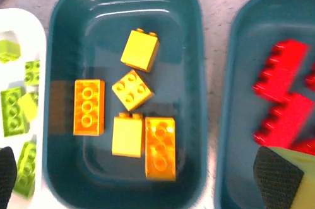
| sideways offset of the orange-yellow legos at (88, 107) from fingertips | Left by 5cm. |
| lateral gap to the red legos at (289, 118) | Right by 15cm. |
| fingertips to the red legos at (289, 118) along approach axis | 12cm. |
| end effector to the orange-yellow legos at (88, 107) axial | 18cm. |
